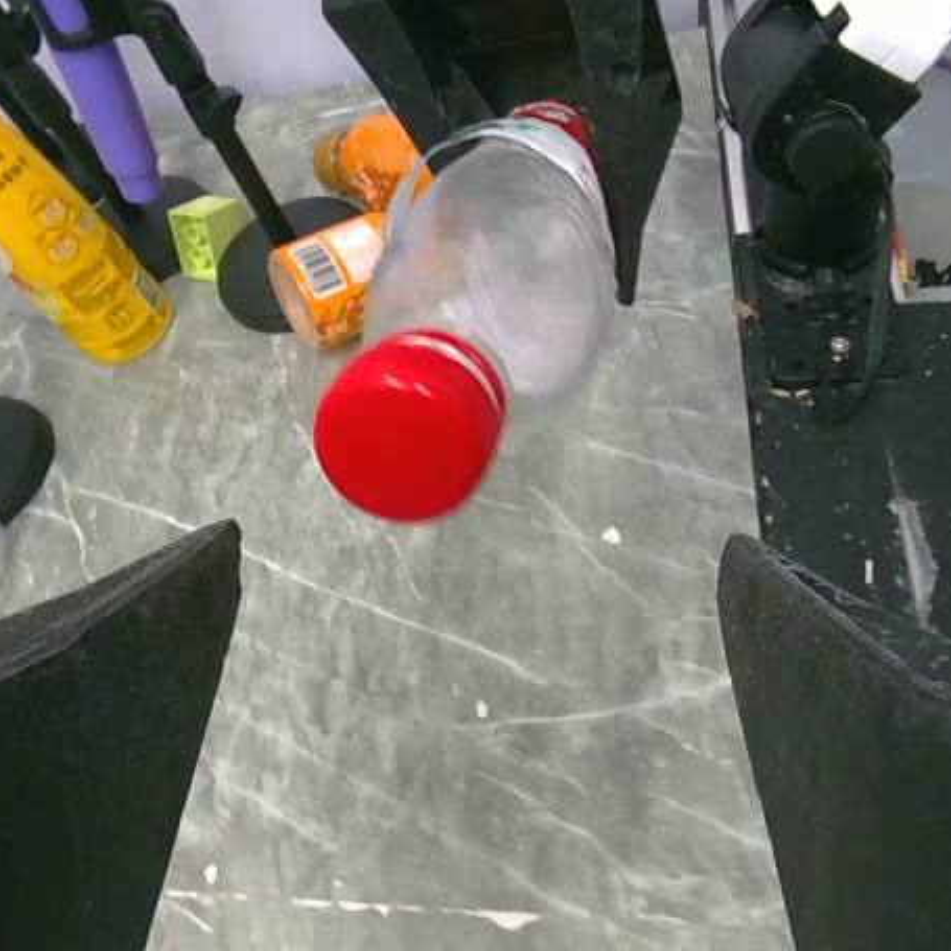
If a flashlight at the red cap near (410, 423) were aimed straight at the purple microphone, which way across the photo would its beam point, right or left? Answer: left
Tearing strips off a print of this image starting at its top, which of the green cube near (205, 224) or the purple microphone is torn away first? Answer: the purple microphone
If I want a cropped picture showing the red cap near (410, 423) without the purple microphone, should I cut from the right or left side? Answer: left
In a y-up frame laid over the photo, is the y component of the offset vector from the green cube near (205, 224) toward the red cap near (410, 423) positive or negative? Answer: negative
